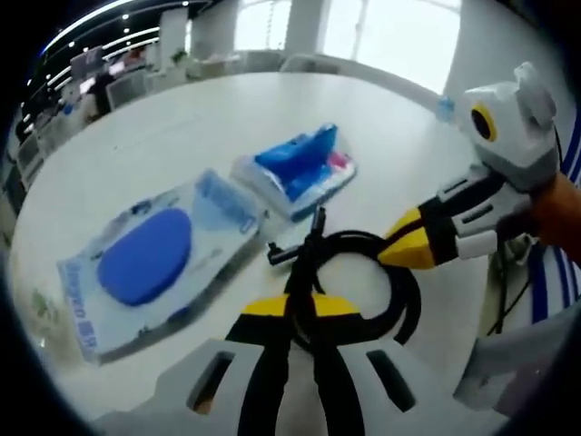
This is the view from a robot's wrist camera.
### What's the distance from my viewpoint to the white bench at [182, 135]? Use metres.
approx. 0.28 m

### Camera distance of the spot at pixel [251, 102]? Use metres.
approx. 0.42 m

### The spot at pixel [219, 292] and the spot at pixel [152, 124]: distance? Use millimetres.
approx. 427 mm

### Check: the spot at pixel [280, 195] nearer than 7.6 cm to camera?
no

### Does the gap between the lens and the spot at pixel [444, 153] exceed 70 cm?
no

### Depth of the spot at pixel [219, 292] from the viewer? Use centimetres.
approx. 12 cm

